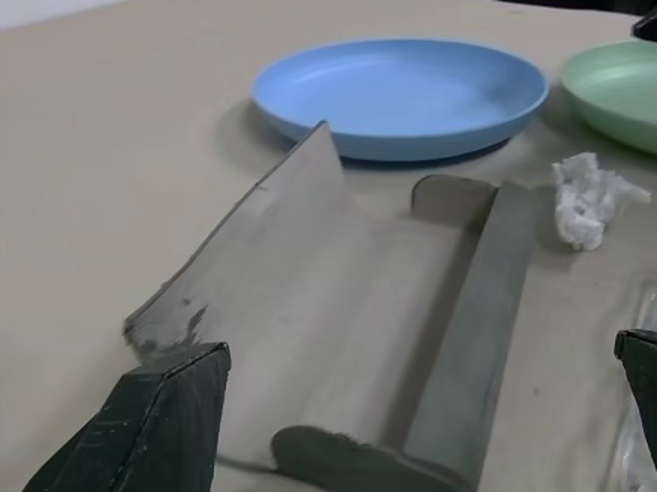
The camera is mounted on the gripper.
Which is closer: point (427, 358), point (639, 207)? Answer in a sentence.
=> Between point (427, 358) and point (639, 207), the one that comes first in depth is point (427, 358).
How far into the scene is point (130, 444), counting from the camera? Answer in a sentence.
=> Point (130, 444) appears at a camera distance of 6.6 centimeters.
Work out whether point (430, 204) or point (421, 322) is the more distant one. Answer in a sentence.
=> Comparing point (421, 322) and point (430, 204), the more distant object is point (430, 204).
camera distance: point (150, 422) less than point (505, 263)? Answer yes or no.
=> yes
how far point (130, 444) from point (639, 207)
Answer in a sentence.
=> Point (130, 444) and point (639, 207) are 26.0 centimeters apart.
What distance separates point (505, 263) from point (430, 204)? Answer in a sentence.
=> Taking depth into account, point (505, 263) and point (430, 204) are 6.1 centimeters apart.
